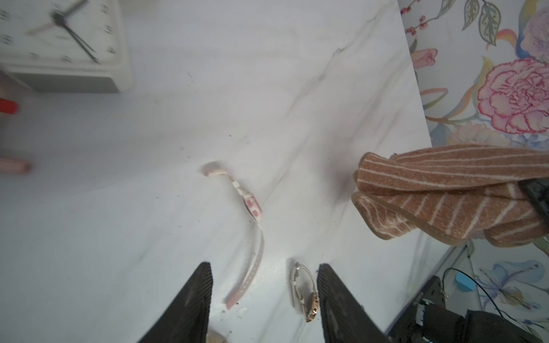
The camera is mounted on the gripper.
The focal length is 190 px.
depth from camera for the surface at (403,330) Around 14.4 in.
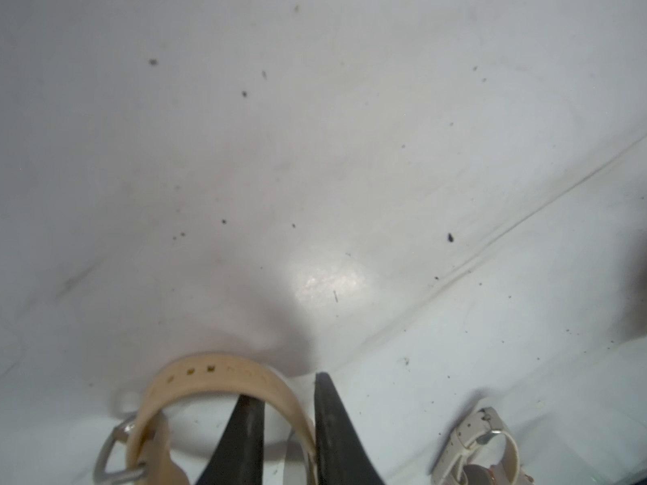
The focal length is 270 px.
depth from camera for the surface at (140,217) Around 2.5 in.
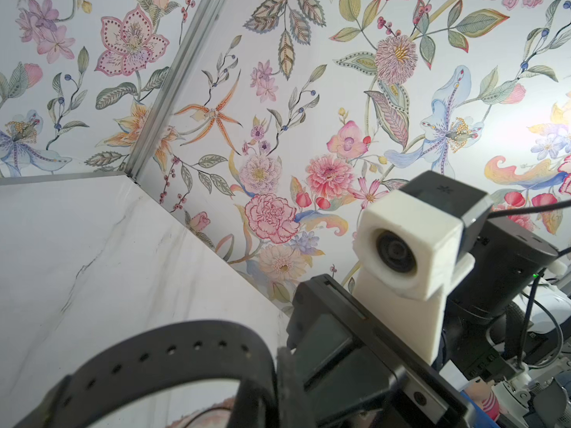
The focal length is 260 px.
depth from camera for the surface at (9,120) Around 18.2 in.
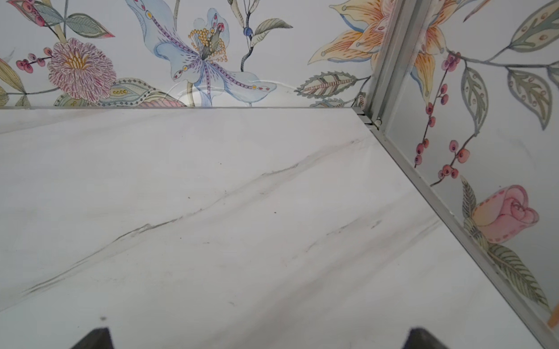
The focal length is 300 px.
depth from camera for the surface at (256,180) Around 12.9 in.
